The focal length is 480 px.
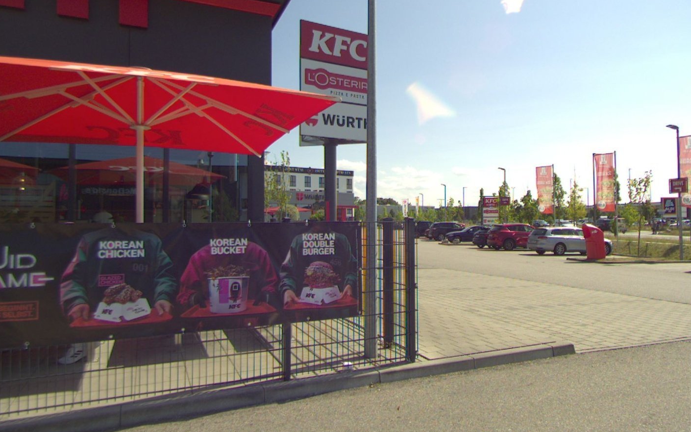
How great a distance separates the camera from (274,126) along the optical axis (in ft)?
22.7

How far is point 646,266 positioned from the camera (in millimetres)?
15823

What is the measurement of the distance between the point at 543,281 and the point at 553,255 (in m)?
10.8

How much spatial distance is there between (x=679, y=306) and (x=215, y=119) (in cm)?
812

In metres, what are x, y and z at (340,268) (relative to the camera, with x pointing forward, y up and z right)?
(4.14, -0.43, -0.04)

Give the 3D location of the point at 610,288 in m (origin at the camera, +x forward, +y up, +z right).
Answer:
(10.17, -1.49, 5.70)

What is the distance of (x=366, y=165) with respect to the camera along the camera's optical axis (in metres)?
4.69

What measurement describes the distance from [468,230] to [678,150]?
646 inches

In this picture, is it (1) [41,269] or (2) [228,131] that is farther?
(2) [228,131]

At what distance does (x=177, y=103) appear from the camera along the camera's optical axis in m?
7.01

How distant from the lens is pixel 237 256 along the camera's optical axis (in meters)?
3.87

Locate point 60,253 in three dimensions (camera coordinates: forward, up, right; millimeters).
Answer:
(3434, -248, -1960)

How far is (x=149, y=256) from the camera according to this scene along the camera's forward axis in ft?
11.8

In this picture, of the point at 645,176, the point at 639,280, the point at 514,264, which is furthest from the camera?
the point at 645,176

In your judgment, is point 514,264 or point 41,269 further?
point 514,264

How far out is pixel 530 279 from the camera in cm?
1151

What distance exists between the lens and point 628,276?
12.4 metres

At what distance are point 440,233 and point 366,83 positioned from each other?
133ft

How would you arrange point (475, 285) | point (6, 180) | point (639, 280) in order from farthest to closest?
point (6, 180) → point (639, 280) → point (475, 285)

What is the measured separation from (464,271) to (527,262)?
15.4 feet

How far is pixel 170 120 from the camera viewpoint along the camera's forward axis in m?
7.56

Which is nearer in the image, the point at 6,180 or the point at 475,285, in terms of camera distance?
the point at 475,285

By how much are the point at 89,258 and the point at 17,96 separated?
12.4 feet
